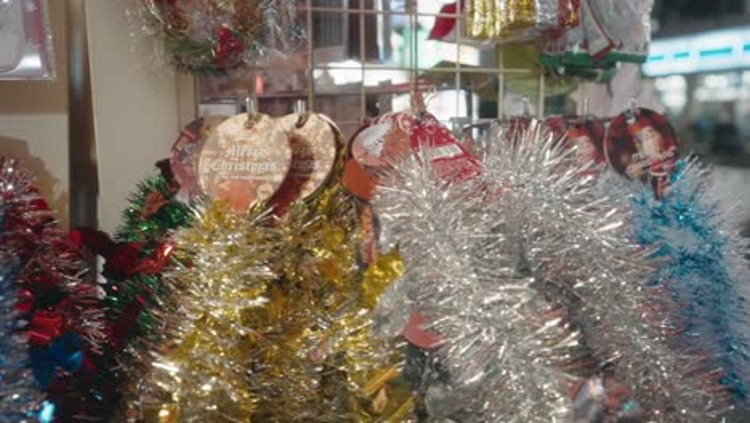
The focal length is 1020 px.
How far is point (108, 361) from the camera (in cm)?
79.8
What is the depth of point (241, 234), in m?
0.755
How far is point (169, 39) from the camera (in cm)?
89.8
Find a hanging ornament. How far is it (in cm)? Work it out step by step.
Position in the image: (308, 157)
Edges: (282, 213), (319, 116)
Apparent size = sqrt((319 - 282)^2 + (213 - 116)^2) = 104 px
True size: about 8.6 cm
Depth = focal length * true size / apparent size = 1020 * 8.6 / 104 = 84.3 cm
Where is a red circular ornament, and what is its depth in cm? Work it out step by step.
Position in the image: (643, 148)
Edges: (622, 114), (665, 189)
Apparent size = sqrt((665 - 622)^2 + (189 - 114)^2) = 86 px
True size: about 8.4 cm
Depth = focal length * true size / apparent size = 1020 * 8.4 / 86 = 99.6 cm
